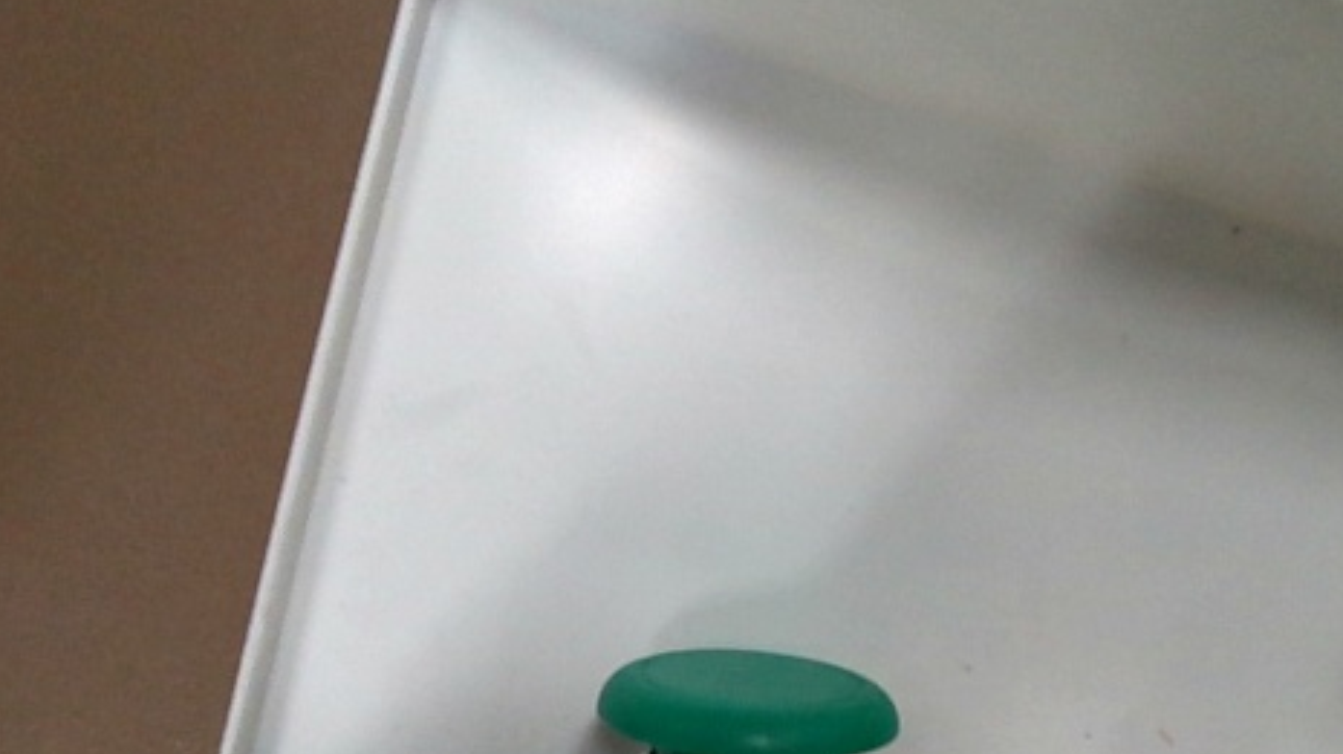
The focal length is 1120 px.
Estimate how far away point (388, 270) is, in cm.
15.8
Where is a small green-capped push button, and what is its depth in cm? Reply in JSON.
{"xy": [737, 723], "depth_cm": 13.6}
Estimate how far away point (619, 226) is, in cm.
16.2
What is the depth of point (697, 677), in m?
0.15
